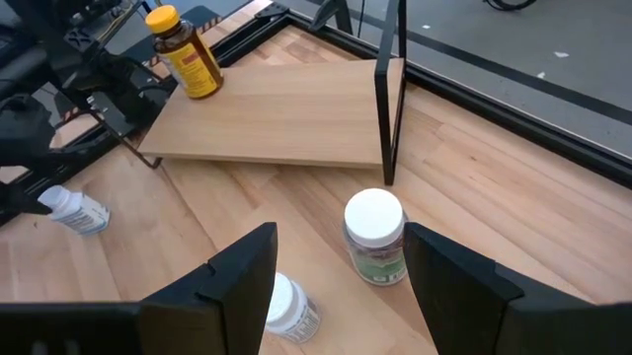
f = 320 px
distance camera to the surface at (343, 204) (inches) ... 17
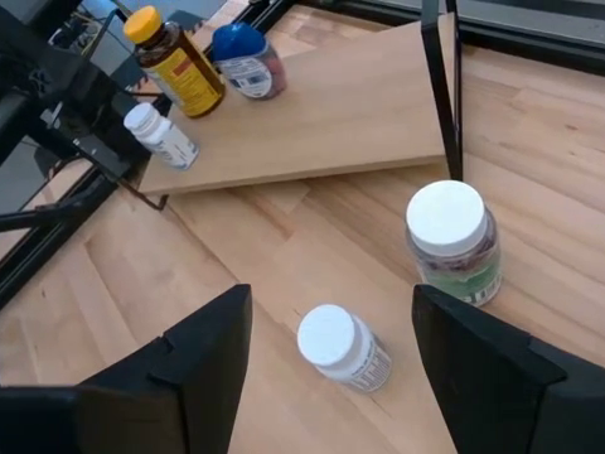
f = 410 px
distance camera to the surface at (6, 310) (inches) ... 25
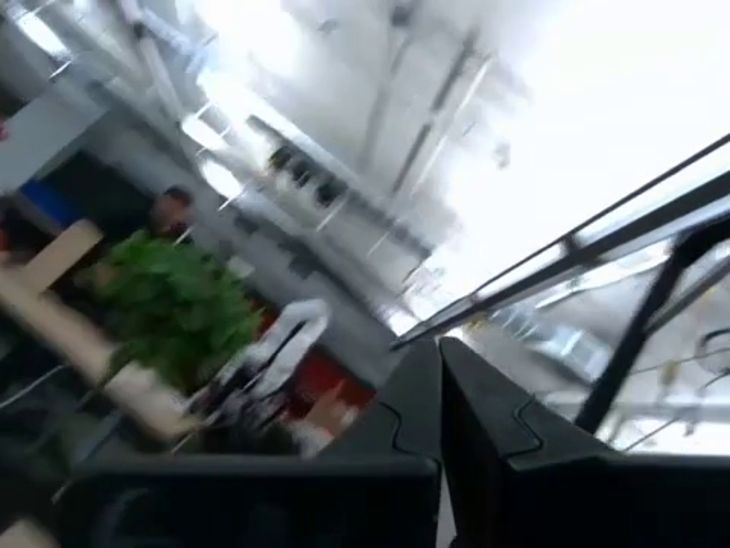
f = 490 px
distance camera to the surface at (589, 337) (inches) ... 113
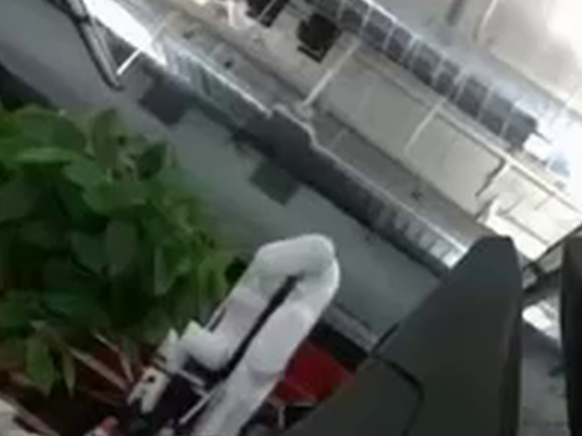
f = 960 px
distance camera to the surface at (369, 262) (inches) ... 168
